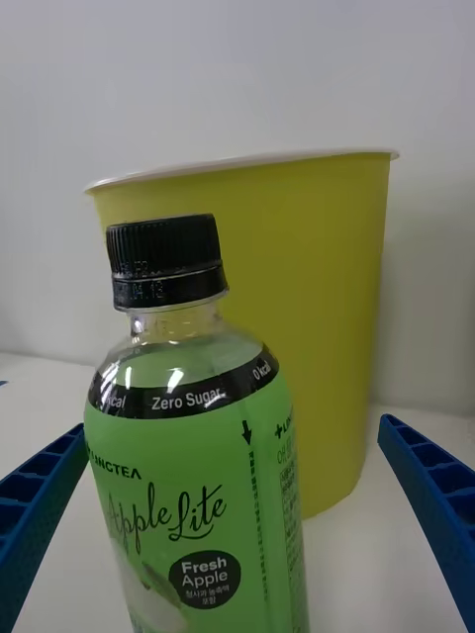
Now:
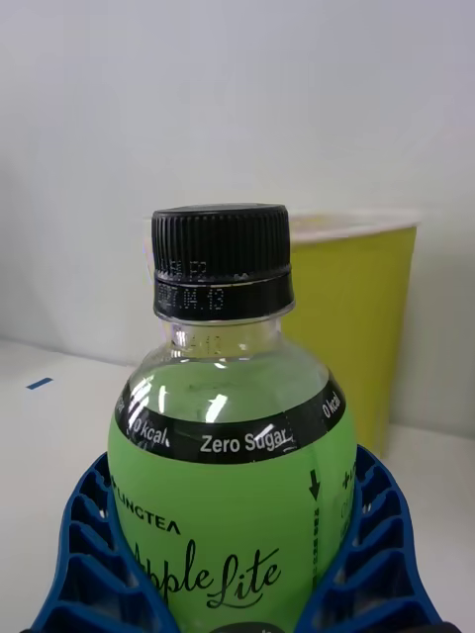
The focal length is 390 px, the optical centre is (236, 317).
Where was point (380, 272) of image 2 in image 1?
[348, 204]
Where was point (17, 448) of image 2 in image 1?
out of view
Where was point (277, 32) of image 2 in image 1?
out of view
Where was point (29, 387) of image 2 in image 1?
out of view
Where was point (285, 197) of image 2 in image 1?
hidden
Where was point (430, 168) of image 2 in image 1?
[400, 115]
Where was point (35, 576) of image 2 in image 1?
out of view
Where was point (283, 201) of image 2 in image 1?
hidden
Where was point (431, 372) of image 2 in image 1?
[413, 343]
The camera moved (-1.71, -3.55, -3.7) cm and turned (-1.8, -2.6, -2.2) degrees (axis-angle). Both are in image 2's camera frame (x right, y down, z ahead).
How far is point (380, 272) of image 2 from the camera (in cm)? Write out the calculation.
In image 1: (348, 204)
Lens distortion: small
Without the rotation = (348, 204) rotated by (1.8, 2.6, 2.2) degrees = (373, 194)
Parallax in y = 194 - 272 = -78 px
Pixels from centre = 194 - 317 = -123 px
Depth = (focal length * move down - pixels from centre * move ahead) / parallax = (390 * (-3.55) - (-123) * (-3.7)) / (-78) = (-1384.5 - 455.1) / (-78) = -1839.6 / (-78) = 23.6 cm
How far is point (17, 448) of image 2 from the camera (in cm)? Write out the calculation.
In image 1: out of view, so can't triangulate
Depth by eye ≈ 43.7 cm
